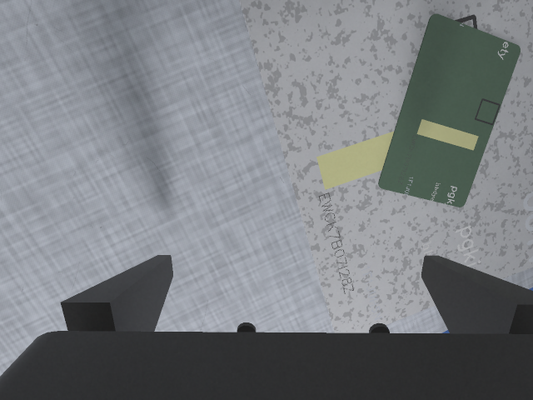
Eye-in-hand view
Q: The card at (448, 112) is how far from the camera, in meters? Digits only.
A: 0.163
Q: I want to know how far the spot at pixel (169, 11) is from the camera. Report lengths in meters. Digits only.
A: 0.134
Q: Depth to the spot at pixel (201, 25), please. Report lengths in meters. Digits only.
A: 0.137
